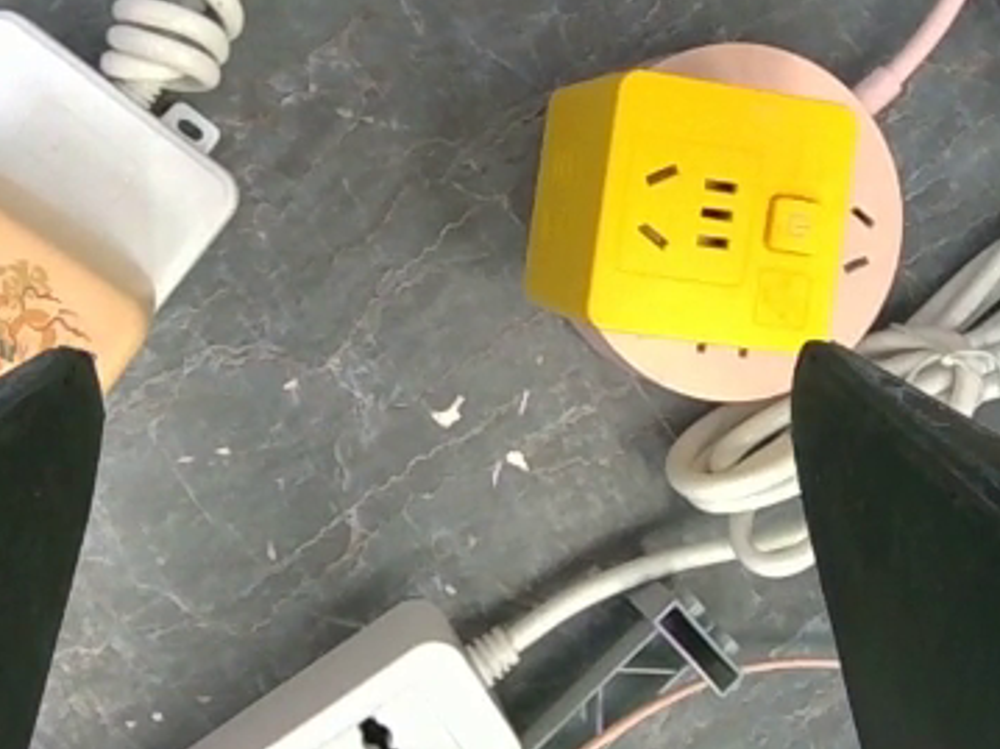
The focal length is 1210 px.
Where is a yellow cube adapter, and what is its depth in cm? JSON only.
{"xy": [694, 168], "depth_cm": 27.1}
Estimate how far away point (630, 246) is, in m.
0.269
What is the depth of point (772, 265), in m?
0.275
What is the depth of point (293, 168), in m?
0.340
